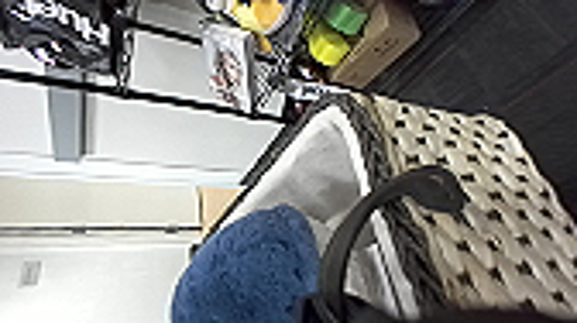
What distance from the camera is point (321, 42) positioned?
4.052 ft

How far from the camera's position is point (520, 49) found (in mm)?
866

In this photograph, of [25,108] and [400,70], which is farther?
[25,108]

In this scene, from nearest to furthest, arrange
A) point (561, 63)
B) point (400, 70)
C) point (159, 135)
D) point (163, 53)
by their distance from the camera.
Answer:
1. point (561, 63)
2. point (400, 70)
3. point (163, 53)
4. point (159, 135)

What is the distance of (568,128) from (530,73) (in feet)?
0.608

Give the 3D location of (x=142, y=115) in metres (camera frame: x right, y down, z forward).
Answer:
(-0.855, -0.305, 1.859)

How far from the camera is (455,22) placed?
1.042m

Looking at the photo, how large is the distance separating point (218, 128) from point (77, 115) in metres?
0.840

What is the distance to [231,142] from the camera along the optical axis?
2316 millimetres

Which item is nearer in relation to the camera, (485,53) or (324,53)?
(485,53)

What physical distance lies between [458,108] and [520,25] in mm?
276

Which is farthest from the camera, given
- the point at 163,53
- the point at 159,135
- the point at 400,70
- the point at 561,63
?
the point at 159,135

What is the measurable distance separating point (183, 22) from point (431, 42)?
108.1 cm

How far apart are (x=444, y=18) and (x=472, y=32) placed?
0.430ft

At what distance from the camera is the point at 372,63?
1283mm

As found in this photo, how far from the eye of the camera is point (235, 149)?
7.892ft

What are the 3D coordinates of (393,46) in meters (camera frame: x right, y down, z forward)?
(0.457, -0.477, 1.210)

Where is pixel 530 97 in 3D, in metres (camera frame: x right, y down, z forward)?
(0.703, -0.186, 0.836)

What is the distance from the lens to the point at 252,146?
241.9 cm

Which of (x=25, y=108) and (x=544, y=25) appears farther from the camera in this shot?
(x=25, y=108)

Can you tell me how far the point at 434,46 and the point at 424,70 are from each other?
0.291 ft

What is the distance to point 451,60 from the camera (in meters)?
1.042

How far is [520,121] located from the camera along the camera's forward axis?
0.853 m
